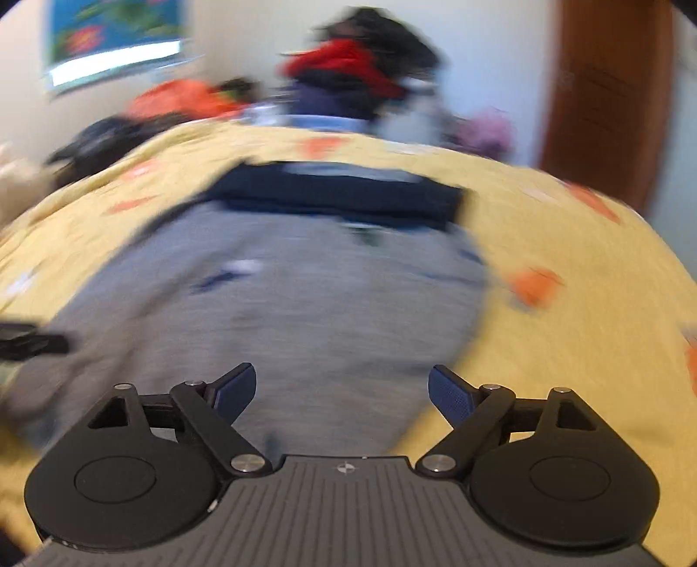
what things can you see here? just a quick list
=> grey and navy top, yellow patterned cloth, black gripper, piles of clothes, brown door, wall picture
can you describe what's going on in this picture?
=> a grey long-sleeved top with a dark section is laid out on a yellow patterned cloth, partly folded. a black gripper with two jaws pokes in from the bottom, and there are piles of clothes at the back. behind them you can see a pale wall, a brown door and part of a colorful picture.
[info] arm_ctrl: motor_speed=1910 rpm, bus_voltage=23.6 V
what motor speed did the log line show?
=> the log shows a motor speed of 1910 rpm.
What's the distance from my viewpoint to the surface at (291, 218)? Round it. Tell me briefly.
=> Close to 37 cm.
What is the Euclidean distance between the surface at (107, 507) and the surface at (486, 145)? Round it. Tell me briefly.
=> Around 212 cm, point to point.
